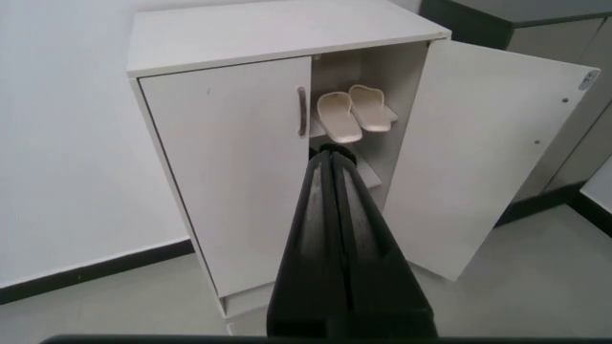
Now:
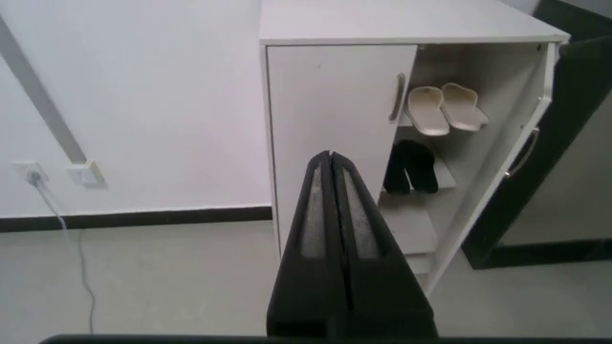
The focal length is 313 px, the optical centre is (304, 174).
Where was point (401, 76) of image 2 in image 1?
[301, 90]
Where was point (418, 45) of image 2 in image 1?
[311, 56]
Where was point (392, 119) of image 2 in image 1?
[302, 134]
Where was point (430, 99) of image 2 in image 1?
[340, 104]
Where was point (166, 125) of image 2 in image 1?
[53, 171]
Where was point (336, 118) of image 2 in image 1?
[240, 143]
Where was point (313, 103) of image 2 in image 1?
[210, 131]
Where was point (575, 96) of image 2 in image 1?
hidden
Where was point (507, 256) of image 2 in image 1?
hidden
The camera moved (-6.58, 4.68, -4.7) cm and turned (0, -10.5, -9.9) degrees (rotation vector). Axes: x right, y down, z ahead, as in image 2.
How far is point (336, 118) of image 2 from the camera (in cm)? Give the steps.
Match in image 1: (240, 143)
Lens distortion: small
Without the rotation = (240, 143) rotated by (0, 10.5, 9.9) degrees = (304, 138)
Shift in x = 304 − 336 = -32 px
Pixels from centre = 304 − 304 = 0 px
Depth = (focal length × move right − pixels from centre × move ahead) ÷ shift = (313 × (-6.58) − 0 × (-4.7)) ÷ (-32) = (-2059.54 − 0) ÷ (-32) = -2059.54 ÷ (-32) = 64.4 cm
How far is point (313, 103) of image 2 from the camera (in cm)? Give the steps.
Match in image 1: (210, 131)
Lens distortion: small
Without the rotation = (210, 131) rotated by (0, 10.5, 9.9) degrees = (278, 122)
Shift in x = 278 − 313 = -35 px
Pixels from centre = 278 − 304 = -26 px
Depth = (focal length × move right − pixels from centre × move ahead) ÷ shift = (313 × (-6.58) − (-26) × (-4.7)) ÷ (-35) = (-2059.54 − 122.2) ÷ (-35) = -2181.74 ÷ (-35) = 62.3 cm
